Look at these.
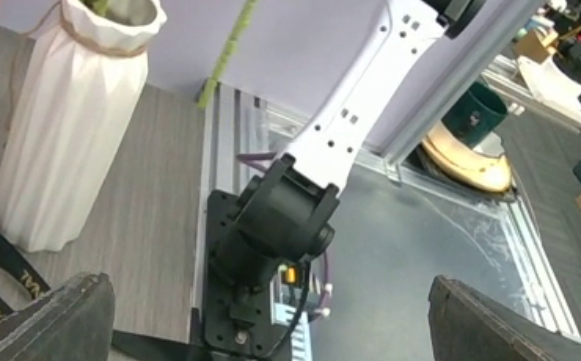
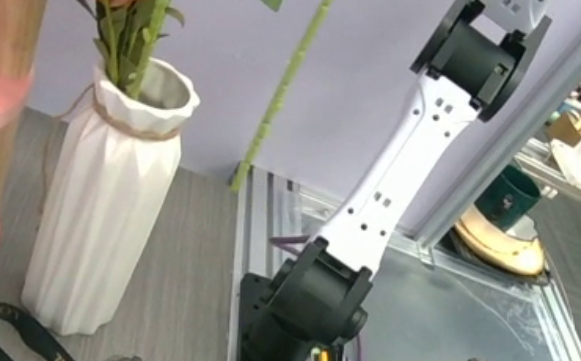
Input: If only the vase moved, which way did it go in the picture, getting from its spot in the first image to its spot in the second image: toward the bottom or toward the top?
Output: toward the bottom
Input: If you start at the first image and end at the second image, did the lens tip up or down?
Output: up
